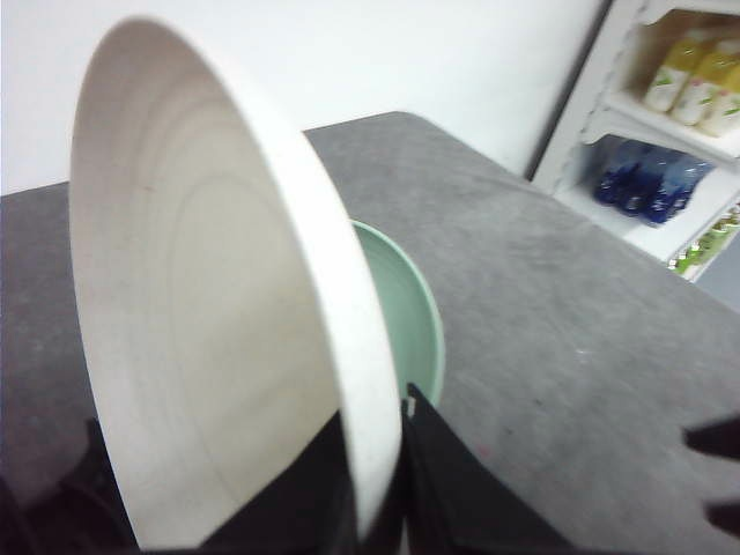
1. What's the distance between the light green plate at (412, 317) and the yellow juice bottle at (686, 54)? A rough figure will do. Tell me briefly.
Estimated: 49 inches.
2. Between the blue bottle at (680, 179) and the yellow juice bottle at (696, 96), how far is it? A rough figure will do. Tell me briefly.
10 inches or so.
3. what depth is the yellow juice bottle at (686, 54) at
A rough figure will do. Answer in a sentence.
I'd say 48 inches.
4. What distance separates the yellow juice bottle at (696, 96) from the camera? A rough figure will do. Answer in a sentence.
The camera is 49 inches from the yellow juice bottle at (696, 96).
